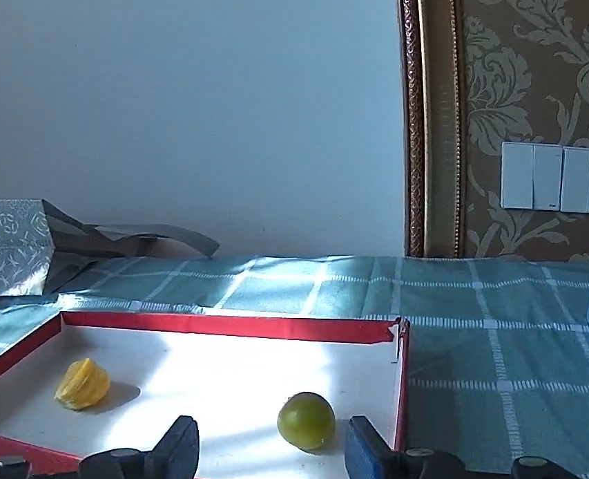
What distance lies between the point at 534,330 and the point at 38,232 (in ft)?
1.792

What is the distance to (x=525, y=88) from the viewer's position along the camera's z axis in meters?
0.618

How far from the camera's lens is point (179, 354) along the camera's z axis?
412 millimetres

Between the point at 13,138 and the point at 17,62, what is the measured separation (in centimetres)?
14.7

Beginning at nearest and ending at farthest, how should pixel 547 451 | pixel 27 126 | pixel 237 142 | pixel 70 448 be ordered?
pixel 547 451, pixel 70 448, pixel 237 142, pixel 27 126

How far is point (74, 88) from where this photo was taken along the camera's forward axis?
819mm

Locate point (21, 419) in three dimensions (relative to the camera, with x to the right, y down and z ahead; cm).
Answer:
(-20.4, 13.0, 33.0)

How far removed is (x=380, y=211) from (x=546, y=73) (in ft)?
1.049

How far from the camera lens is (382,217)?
768 mm

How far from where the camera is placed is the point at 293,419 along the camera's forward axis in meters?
0.288

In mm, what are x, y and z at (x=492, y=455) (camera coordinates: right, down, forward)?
(125, 130, 285)

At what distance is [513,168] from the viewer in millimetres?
645

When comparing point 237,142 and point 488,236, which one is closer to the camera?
point 488,236

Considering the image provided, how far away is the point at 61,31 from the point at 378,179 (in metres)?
0.599

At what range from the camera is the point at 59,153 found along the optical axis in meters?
0.855

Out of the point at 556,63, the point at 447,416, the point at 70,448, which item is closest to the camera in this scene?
the point at 70,448

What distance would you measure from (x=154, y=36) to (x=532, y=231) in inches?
25.24

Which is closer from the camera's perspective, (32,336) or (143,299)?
(32,336)

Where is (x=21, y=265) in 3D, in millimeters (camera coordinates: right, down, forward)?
(-330, 25, 565)

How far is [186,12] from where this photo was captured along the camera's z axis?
748 mm

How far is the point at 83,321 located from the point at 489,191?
52.5cm

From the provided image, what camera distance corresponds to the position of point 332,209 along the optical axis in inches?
30.83

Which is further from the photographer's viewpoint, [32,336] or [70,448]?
[32,336]
